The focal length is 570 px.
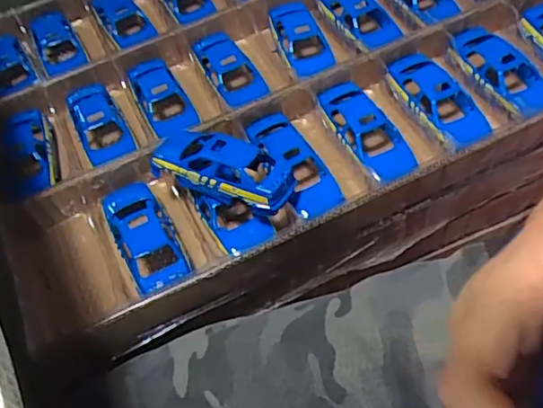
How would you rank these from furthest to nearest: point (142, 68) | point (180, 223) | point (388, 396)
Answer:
point (142, 68) → point (180, 223) → point (388, 396)

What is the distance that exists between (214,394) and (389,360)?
0.13 meters

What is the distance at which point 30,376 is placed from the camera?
421mm

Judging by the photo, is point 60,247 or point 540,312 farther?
point 60,247

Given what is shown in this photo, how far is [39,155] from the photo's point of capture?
0.56 meters

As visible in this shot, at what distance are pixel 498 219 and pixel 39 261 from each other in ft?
1.56

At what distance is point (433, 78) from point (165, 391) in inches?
14.94

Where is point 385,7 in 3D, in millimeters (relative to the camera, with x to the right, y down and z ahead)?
(135, -232, 670)

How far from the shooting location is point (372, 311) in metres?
0.41

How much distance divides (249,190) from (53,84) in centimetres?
28.1

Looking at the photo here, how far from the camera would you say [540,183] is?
1.998 feet

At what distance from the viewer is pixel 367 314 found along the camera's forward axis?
41.0 centimetres

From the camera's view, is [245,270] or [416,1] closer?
[245,270]

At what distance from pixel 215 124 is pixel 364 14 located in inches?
9.30

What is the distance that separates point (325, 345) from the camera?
1.364 feet

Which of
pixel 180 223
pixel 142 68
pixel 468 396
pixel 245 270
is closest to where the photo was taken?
pixel 468 396

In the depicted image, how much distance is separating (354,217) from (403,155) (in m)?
0.08

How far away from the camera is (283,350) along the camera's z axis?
41.7 cm

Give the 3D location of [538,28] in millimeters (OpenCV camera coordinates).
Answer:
(293, -193, 623)

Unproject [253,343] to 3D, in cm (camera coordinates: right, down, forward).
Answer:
(-1.4, 10.6, 43.2)

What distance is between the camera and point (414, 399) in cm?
39.3

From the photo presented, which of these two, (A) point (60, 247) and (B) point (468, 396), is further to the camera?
(A) point (60, 247)

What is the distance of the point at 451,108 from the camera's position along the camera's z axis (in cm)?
58.8
